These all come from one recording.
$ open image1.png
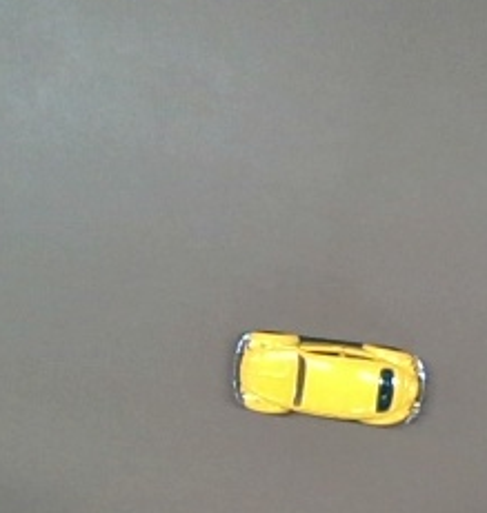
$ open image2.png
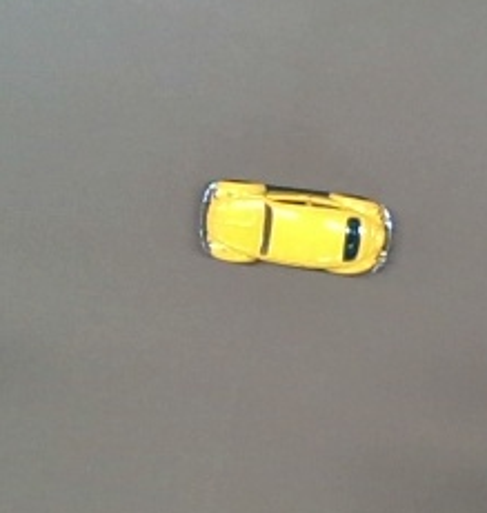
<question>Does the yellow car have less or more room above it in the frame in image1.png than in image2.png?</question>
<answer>More.</answer>
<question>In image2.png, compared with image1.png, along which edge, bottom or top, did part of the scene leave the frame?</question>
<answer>Top.</answer>
